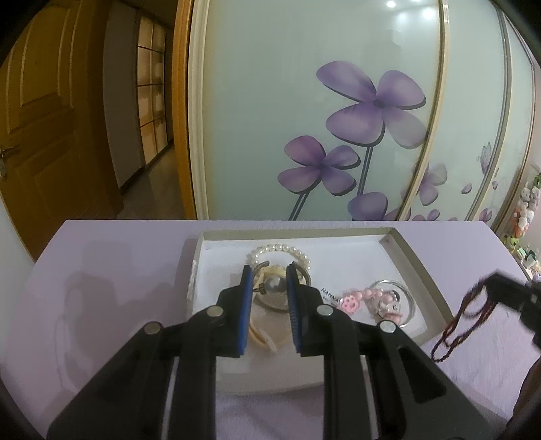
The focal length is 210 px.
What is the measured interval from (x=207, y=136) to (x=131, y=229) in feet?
1.204

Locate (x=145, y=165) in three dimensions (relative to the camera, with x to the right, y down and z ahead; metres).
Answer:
(-1.542, -0.684, 2.171)

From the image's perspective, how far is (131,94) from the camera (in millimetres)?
1499

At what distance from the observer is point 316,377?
14.6 cm

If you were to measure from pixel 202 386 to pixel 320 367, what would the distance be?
158 mm

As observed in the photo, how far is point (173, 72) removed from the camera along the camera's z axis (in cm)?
39.0

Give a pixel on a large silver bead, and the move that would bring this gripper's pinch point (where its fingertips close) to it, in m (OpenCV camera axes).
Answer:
(275, 284), offset (0.003, 0.003, -0.012)

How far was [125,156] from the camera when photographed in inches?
65.22

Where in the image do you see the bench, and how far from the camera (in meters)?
(101,270), 0.210 meters

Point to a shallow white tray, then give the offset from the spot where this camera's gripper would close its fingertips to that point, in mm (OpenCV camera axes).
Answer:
(402, 244), offset (206, 1, 145)

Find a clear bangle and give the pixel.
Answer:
[409, 298]

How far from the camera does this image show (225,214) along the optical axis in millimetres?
714

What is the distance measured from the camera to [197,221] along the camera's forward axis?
1.037ft

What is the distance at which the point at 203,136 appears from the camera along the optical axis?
21.21 inches

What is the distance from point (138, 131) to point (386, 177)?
7.962ft

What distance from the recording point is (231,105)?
0.494 m

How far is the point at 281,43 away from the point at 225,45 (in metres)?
0.146

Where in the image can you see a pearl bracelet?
(280, 250)

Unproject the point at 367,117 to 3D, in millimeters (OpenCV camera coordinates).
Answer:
(303, -323, 540)

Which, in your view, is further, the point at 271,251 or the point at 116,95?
the point at 116,95

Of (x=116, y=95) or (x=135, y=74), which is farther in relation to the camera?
(x=135, y=74)

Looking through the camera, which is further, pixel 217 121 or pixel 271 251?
pixel 217 121
